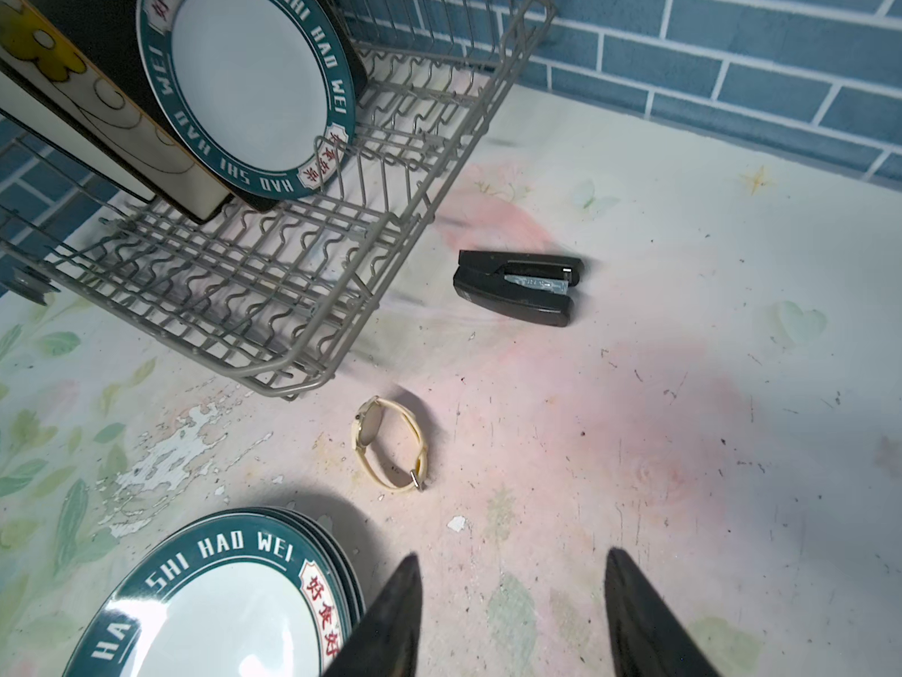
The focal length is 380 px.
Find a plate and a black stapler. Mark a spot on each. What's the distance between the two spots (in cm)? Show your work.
Plate: pixel (245, 61), depth ≈ 32.6 cm
Black stapler: pixel (517, 286), depth ≈ 30.8 cm
Difference in the image plane ≈ 29.5 cm
Depth difference = 32.6 - 30.8 = 1.8 cm
Straight-line distance = √(difference in the image plane² + depth difference²) = √(29.5² + 1.8²) = 29.6 cm
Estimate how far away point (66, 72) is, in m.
0.296
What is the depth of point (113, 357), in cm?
36.5
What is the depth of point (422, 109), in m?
0.450
